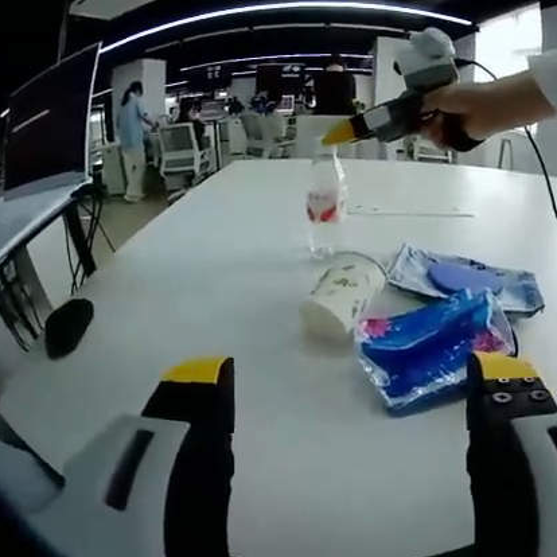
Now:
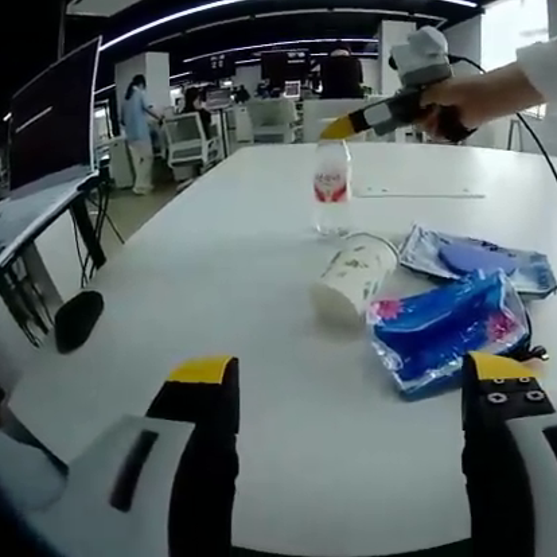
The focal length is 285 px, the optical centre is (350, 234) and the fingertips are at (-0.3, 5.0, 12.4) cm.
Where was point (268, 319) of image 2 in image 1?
[257, 334]
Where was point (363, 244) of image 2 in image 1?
[353, 263]
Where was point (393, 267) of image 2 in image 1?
[381, 285]
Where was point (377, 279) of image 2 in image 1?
[365, 297]
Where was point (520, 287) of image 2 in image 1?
[506, 306]
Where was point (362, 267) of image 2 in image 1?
[351, 285]
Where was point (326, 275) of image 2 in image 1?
[315, 292]
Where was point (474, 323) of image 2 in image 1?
[460, 342]
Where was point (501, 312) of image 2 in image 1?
[487, 331]
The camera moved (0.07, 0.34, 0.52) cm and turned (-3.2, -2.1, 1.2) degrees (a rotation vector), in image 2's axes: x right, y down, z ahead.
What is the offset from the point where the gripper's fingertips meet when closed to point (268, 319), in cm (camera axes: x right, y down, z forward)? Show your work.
In image 1: (257, 334)
Lens distortion: too large to triangulate
Depth by eye ≈ 28.3 cm
Right of the camera ≈ -8.7 cm
Down from the camera ≈ 9.0 cm
Offset = (right, down, depth) - fingertips = (-8.7, 9.0, 28.3) - (-0.3, 5.0, 12.4) = (-8.4, 4.0, 15.9) cm
Between the fingers? no
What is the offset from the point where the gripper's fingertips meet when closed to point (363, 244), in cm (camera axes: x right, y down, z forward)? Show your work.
In image 1: (353, 263)
Lens distortion: small
Without the rotation = (353, 263) rotated by (3.2, 2.1, -1.2) degrees = (364, 247)
Disparity in y = 247 - 244 = 3 px, too small to triangulate
Depth by eye ≈ 28.9 cm
Right of the camera = (x - centre x) · depth / focal length = (363 - 350) · 28.9 / 285 = 1.3 cm
Down from the camera = (y - centre y) · depth / focal length = (244 - 234) · 28.9 / 285 = 1.0 cm
Offset = (right, down, depth) - fingertips = (1.3, 1.0, 28.9) - (-0.3, 5.0, 12.4) = (1.6, -4.0, 16.5) cm
Between the fingers? no
